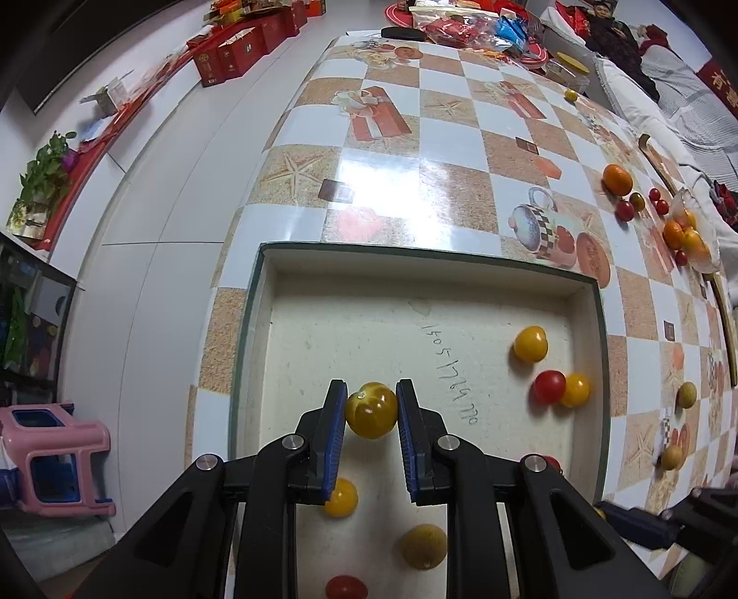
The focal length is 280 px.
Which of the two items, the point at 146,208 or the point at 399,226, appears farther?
the point at 146,208

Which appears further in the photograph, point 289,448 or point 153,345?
point 153,345

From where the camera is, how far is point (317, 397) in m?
0.149

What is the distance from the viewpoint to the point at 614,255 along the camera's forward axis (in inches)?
7.42

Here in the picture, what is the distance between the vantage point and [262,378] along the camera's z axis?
0.149 meters

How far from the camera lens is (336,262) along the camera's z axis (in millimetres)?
153

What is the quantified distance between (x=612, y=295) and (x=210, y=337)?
1.009ft

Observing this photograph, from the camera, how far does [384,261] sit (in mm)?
150

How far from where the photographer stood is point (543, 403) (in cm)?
14.2

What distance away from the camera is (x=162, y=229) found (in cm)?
82.2

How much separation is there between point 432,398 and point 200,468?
4.76 inches

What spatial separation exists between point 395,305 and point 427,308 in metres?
0.019

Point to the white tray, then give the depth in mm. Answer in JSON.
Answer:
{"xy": [596, 317], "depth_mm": 141}

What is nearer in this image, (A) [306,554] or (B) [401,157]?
(A) [306,554]

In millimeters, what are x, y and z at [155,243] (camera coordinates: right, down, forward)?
(-799, -263, 806)

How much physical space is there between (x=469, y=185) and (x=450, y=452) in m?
0.199

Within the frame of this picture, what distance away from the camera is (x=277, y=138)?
20.6cm

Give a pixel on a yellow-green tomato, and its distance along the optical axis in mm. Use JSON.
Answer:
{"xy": [371, 409], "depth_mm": 108}

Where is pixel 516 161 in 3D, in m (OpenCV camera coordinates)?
(0.135, -0.143, 0.213)
